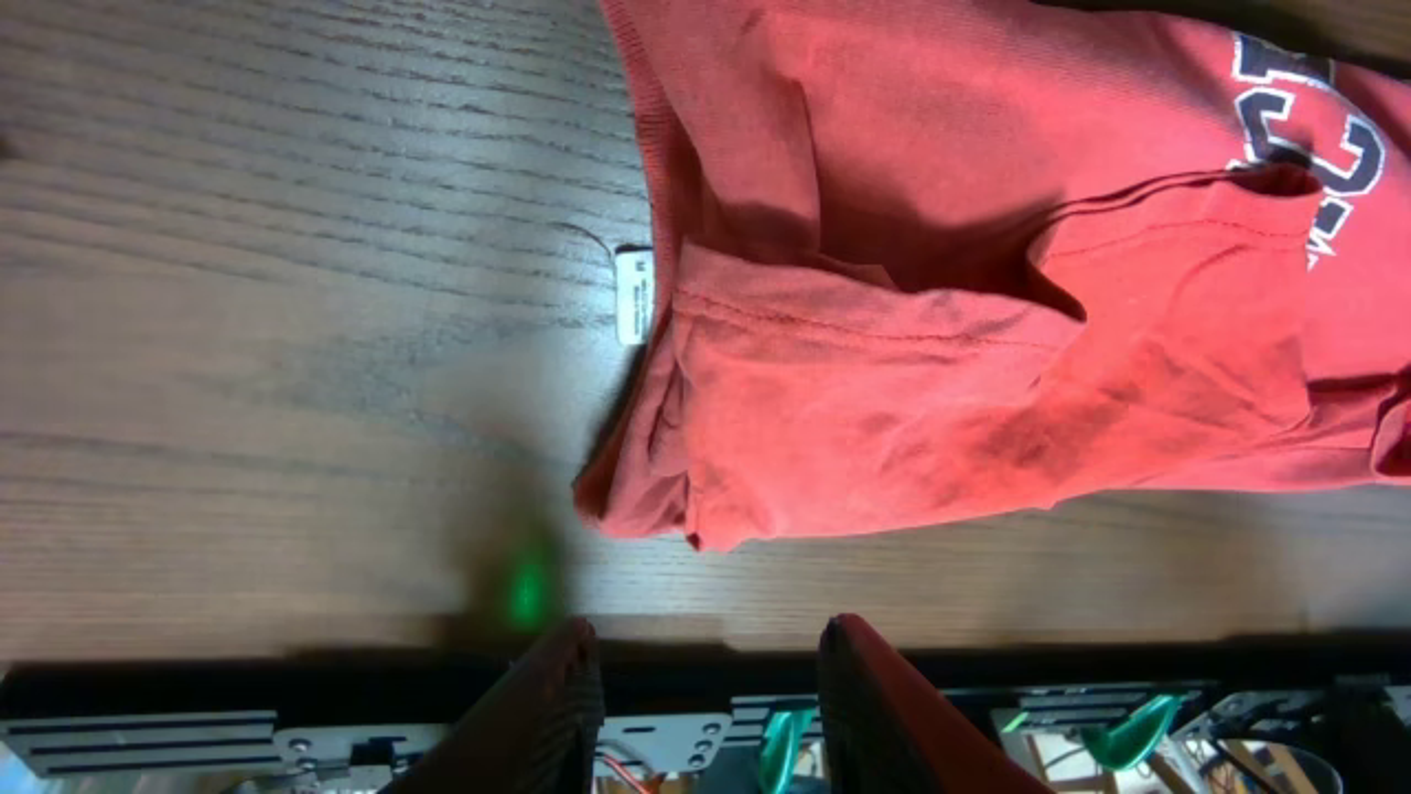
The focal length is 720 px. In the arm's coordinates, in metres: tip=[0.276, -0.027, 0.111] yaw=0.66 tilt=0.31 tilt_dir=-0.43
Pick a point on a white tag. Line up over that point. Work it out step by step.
White tag: pixel (633, 263)
Spot straight below the gripper: (640, 213)
Gap right in the picture ≈ -0.003 m
Gap up in the picture ≈ -0.015 m
Picture right, in the arm's axes = (cos(yaw), sin(yaw)) = (cos(0.66), sin(0.66)) = (0.790, 0.613)
Picture up, in the arm's axes = (-sin(yaw), cos(yaw)) = (-0.613, 0.790)
Move = gap right * picture right + gap up * picture up = -0.003 * (0.790, 0.613) + (-0.015) * (-0.613, 0.790) = (0.007, -0.014) m
Target = tip + move = (0.276, -0.027) + (0.007, -0.014) = (0.283, -0.041) m
Distance to move = sqrt(0.007^2 + (-0.014)^2) = 0.016 m
Lined up already (within 0.02 m)? 0.016 < 0.02, so yes
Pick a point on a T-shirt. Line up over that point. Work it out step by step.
T-shirt: pixel (1030, 219)
Spot straight below the gripper: (640, 213)
Gap right in the picture ≈ 0.101 m
Gap up in the picture ≈ -0.001 m
Picture right, in the arm's axes = (cos(yaw), sin(yaw)) = (cos(0.66), sin(0.66)) = (0.790, 0.613)
Picture up, in the arm's axes = (-sin(yaw), cos(yaw)) = (-0.613, 0.790)
Move = gap right * picture right + gap up * picture up = 0.101 * (0.790, 0.613) + (-0.001) * (-0.613, 0.790) = (0.080, 0.061) m
Target = tip + move = (0.276, -0.027) + (0.080, 0.061) = (0.356, 0.034) m
Distance to move = sqrt(0.080^2 + 0.061^2) = 0.101 m
Lined up already (within 0.02 m)? 0.101 >= 0.02, so no
